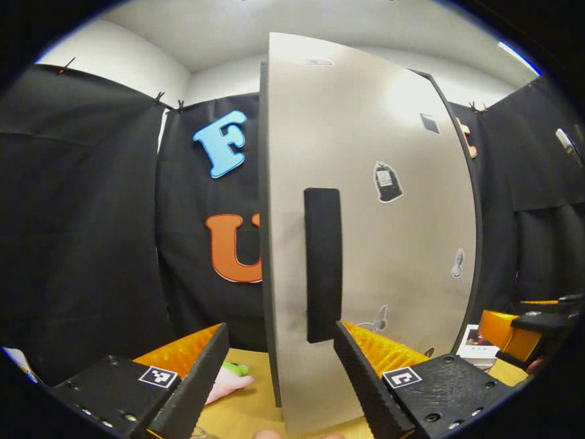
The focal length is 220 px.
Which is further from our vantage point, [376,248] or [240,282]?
[240,282]

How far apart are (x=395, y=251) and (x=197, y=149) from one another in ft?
2.954

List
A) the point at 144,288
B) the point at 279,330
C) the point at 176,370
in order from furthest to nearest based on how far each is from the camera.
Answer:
the point at 144,288 > the point at 279,330 > the point at 176,370

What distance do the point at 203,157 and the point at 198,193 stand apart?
7.46 inches

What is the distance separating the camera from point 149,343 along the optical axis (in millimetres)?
589

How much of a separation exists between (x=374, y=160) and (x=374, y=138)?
0.041 m

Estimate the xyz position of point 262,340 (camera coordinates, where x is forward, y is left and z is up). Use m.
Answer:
(0.680, 0.112, -0.514)

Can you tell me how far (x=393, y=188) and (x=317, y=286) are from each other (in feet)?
0.595

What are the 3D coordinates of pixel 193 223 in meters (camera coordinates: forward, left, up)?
(0.775, 0.390, -0.014)

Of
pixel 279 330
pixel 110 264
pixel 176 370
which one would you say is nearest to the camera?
pixel 176 370

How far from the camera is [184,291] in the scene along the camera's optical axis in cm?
73.8

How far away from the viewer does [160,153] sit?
2.727 feet

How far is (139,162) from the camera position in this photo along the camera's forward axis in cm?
69.5

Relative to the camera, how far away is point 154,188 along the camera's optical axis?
761 millimetres

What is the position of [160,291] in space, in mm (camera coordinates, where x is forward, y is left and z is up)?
(709, 545, -329)

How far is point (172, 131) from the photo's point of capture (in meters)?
0.844

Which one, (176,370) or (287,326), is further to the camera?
(287,326)

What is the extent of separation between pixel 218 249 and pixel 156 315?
0.435 metres

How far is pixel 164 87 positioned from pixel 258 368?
1.774 m

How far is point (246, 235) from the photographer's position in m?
0.746

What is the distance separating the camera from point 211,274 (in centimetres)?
73.6

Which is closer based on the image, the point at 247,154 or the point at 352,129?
the point at 352,129

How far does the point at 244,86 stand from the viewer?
0.903 m
